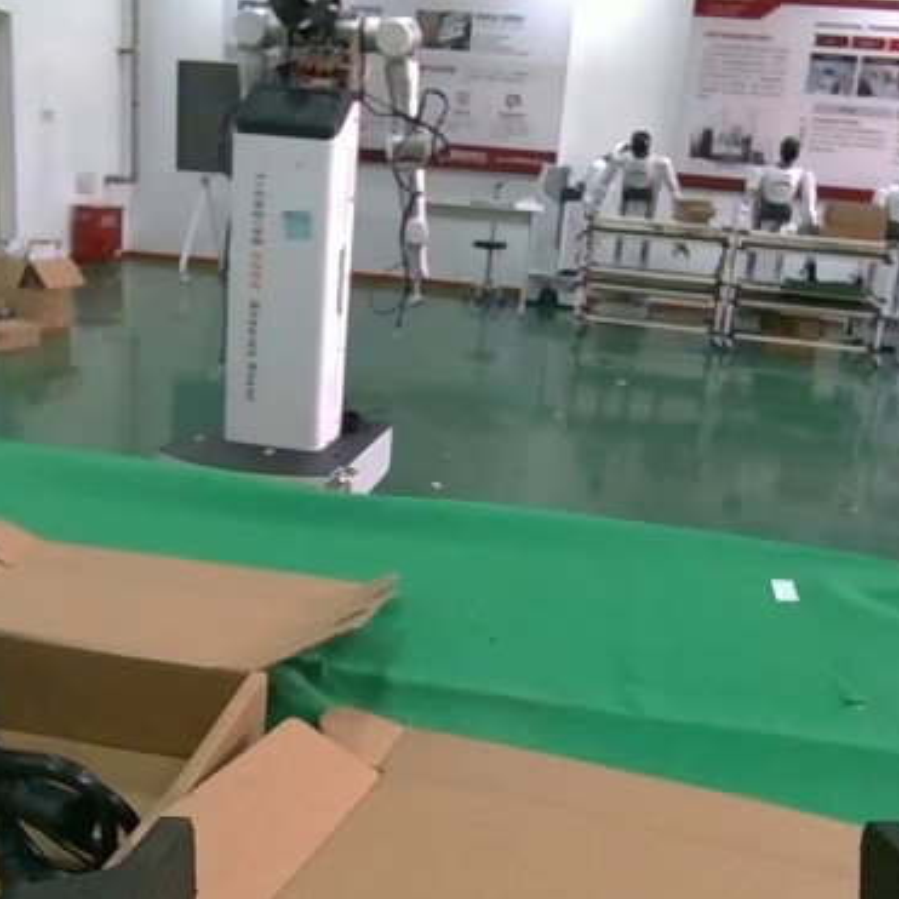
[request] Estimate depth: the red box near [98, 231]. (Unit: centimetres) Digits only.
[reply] 673.7
